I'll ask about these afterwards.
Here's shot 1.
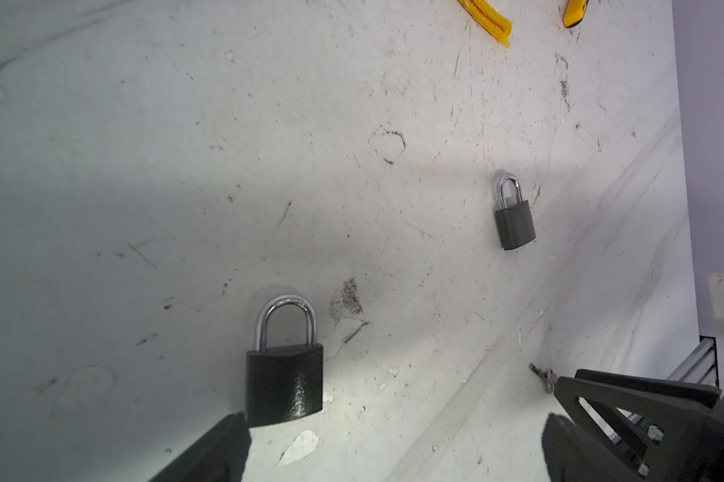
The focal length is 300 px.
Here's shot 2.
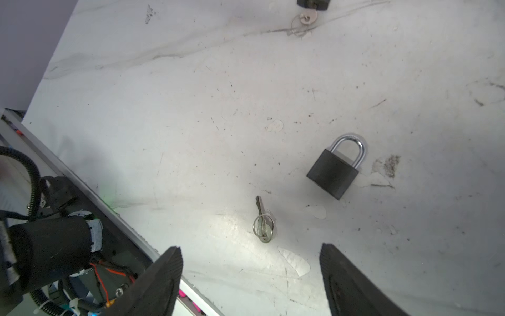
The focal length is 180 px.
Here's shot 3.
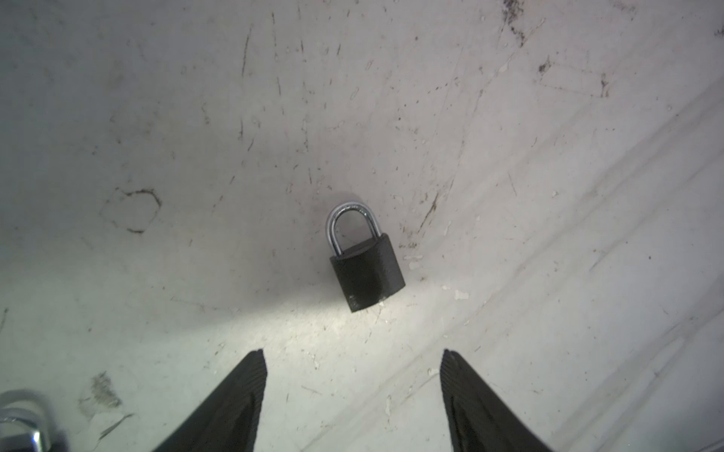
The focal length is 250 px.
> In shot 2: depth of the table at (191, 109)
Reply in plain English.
Somewhere near 8.3 inches.
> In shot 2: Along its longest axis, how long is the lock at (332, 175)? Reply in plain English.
Roughly 2.1 inches at its longest.
